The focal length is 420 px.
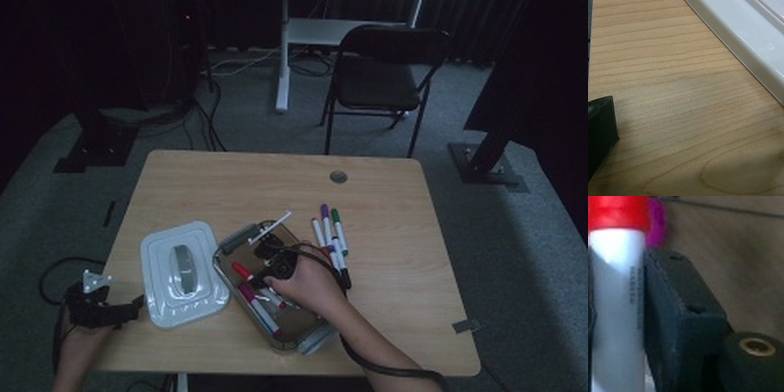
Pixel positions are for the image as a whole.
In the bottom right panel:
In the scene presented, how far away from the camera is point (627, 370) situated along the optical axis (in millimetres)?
94

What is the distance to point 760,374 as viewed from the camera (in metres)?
0.07

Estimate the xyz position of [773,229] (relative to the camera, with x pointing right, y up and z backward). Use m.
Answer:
(0.037, 0.029, -0.197)

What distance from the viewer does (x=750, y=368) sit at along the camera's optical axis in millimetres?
73

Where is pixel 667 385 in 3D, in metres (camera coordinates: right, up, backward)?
(-0.004, -0.018, -0.084)

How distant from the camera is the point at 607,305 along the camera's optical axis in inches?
3.73

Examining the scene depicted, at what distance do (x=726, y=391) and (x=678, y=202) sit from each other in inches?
5.36

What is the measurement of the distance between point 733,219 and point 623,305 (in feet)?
0.38

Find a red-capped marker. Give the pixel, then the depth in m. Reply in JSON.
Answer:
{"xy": [615, 218], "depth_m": 0.096}

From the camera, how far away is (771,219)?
198 mm

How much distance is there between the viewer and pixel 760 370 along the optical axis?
0.07 metres

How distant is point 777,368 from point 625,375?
3.5 cm

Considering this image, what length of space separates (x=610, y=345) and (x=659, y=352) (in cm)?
1.2

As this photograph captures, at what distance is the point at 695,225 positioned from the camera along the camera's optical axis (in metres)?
0.20

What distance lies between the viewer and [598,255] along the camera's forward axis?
0.320 feet

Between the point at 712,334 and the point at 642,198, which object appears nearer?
the point at 712,334
